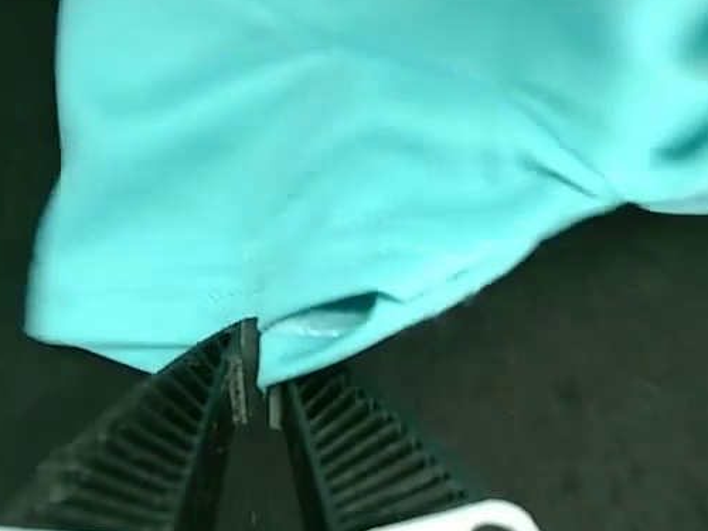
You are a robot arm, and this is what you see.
depth of the point at (707,520)
Answer:
0.177m
I'm wondering how far the point at (707,520) is from the point at (636,418).
Answer:
0.031m
So how far away from us is the point at (3,292) in this picture?
Answer:
0.189m
0.1m — is the point at (112,385) closer than that to the camera? True or false?
Answer:
False
Checking: how far is the point at (618,378) from my camera right now?
Answer:
0.183m
how far between the point at (3,292) and the point at (112,385)
Answer:
0.045m
